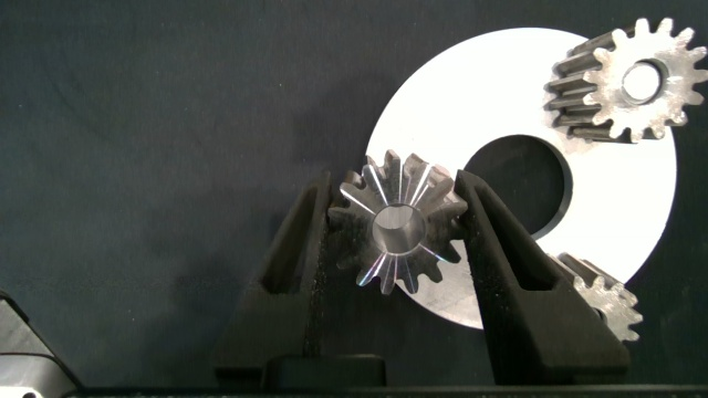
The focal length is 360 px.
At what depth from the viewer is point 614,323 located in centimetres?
13.8

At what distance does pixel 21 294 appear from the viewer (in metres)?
0.197

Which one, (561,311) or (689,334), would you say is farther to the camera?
(689,334)

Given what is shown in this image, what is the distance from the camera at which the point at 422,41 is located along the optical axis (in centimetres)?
15.7

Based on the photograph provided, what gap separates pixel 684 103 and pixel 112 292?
270 mm

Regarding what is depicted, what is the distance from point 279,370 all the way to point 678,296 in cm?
20.1

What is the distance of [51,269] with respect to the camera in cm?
19.3

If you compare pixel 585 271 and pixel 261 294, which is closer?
pixel 261 294

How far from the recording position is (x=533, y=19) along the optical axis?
15.2 centimetres

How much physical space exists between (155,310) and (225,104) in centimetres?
11.8

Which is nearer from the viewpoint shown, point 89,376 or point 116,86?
point 116,86

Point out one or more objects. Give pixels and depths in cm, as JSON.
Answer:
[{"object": "plate", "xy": [648, 226], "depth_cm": 16.0}, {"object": "larger gear", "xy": [399, 231], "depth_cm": 10.5}]

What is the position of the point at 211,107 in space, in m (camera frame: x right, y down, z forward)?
(-0.070, -0.044, 0.170)

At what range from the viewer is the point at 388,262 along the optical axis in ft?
0.345

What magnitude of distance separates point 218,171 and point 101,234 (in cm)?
7.5

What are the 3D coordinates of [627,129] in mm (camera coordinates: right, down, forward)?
(96, -25, 128)

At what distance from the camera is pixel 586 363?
0.062 meters

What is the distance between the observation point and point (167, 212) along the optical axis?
0.597 ft
